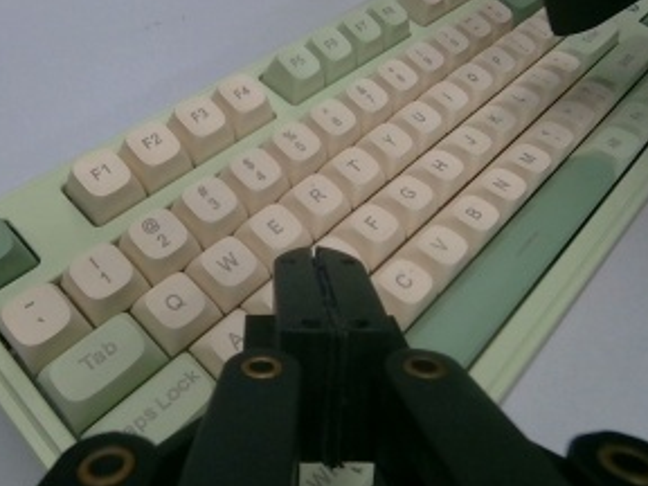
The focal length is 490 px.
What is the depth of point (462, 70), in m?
0.19
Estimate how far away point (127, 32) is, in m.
0.25
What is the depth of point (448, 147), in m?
0.17
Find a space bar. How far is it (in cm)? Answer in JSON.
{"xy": [455, 329], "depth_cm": 13.2}
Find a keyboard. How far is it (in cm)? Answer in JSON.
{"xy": [442, 142], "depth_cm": 17.2}
